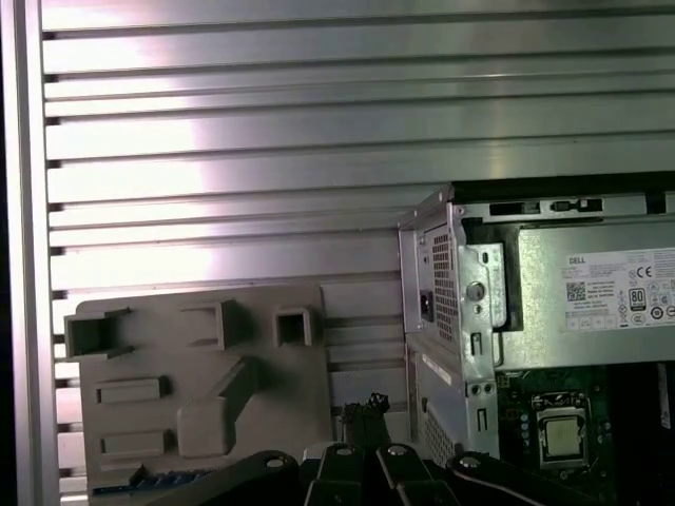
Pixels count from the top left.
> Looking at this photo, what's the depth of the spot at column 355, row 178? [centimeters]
Approx. 38.1 cm.
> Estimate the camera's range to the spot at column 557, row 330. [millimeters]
Approx. 224 mm.
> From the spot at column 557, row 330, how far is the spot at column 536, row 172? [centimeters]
Approx. 21.4 cm.
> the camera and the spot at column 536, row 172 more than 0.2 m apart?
Yes.
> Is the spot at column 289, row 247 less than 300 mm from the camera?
No.
